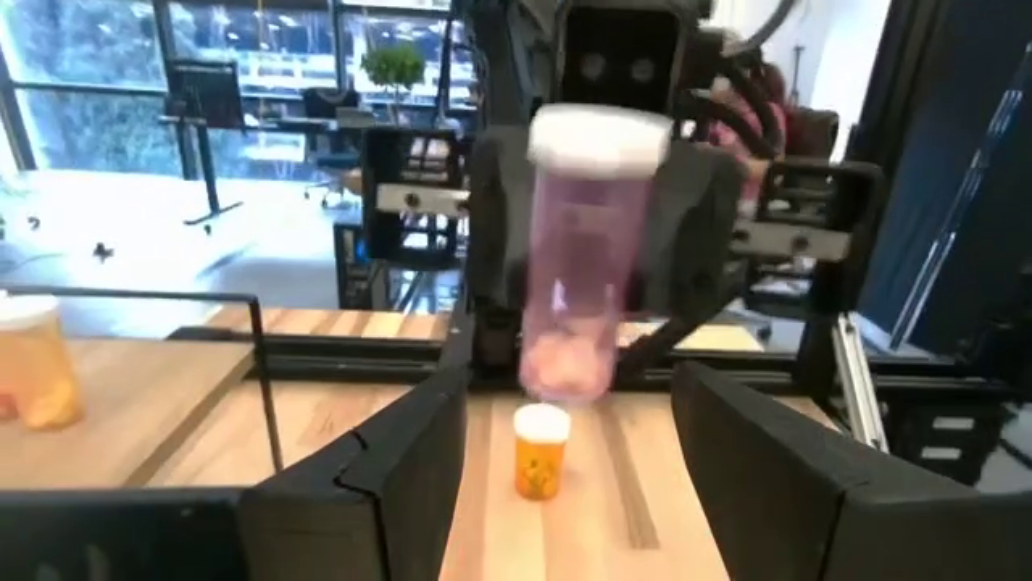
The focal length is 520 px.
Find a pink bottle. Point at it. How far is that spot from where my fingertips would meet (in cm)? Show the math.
Where the fingertips would meet: pixel (569, 386), depth ≈ 11.0 cm
Pink bottle: pixel (597, 150), depth ≈ 9.4 cm
Forward = object depth − fingertip depth = 9.4 − 11.0 = -1.6 cm
Right of the fingertips ≈ 0.4 cm
Down from the fingertips ≈ -4.5 cm
Distance = √(forward² + right² + down²) = √((-1.6)² + 0.4² + (-4.5)²) = 4.8 cm
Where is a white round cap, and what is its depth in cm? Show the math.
Position in the image: (539, 418)
Edges: (515, 423), (570, 423)
Size in pixels = 570 − 515 = 55 px
Real size ≈ 4.5 cm
Depth = focal length × real size / size in pixels = 520 × 4.5 / 55 = 42.5 cm
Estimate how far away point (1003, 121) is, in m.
2.29
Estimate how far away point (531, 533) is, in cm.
39.2
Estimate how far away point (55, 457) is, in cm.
23.1
